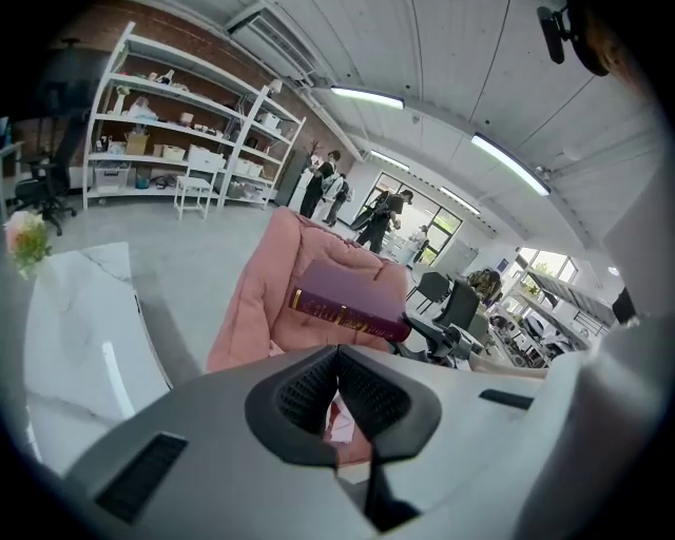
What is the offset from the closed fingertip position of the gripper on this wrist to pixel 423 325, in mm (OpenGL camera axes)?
(152, -53, -147)

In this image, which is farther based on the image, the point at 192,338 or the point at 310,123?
the point at 310,123

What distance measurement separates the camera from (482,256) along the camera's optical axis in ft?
13.941

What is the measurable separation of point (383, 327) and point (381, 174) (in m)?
6.365

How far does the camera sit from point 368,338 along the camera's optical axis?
0.645m

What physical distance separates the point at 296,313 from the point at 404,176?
621.3 cm

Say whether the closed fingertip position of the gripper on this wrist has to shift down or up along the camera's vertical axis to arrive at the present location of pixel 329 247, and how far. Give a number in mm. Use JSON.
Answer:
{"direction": "up", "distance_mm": 127}

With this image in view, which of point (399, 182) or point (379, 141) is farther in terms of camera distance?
point (399, 182)

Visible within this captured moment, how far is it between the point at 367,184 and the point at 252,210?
173.19 inches

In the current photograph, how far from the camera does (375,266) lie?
69.5cm

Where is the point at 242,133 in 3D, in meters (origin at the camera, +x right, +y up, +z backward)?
(-1.396, 2.007, -1.774)

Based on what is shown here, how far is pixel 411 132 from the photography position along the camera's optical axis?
2595mm

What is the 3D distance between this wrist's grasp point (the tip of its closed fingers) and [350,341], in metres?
0.612

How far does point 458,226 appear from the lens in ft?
15.458

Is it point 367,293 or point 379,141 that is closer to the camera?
point 367,293

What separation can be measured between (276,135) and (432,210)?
534.0cm

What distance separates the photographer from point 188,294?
0.913 meters

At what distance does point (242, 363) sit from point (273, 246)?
0.344 metres

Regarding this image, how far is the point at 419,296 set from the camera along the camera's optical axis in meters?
3.568

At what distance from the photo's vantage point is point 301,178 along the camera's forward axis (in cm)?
339.9

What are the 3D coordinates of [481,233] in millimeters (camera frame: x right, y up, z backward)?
(5053, 1139, -4303)

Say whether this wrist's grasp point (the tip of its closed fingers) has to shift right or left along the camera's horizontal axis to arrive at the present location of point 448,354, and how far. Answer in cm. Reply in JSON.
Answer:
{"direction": "right", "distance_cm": 18.9}

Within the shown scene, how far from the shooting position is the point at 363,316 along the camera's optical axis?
0.857 ft

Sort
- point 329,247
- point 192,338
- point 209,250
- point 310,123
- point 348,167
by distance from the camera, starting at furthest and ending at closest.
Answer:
point 348,167 → point 310,123 → point 209,250 → point 192,338 → point 329,247

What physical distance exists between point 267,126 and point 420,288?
147.25 inches

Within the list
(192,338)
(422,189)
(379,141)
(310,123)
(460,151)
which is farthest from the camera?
(422,189)

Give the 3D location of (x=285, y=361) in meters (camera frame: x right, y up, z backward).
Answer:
(-0.031, -0.059, -0.088)
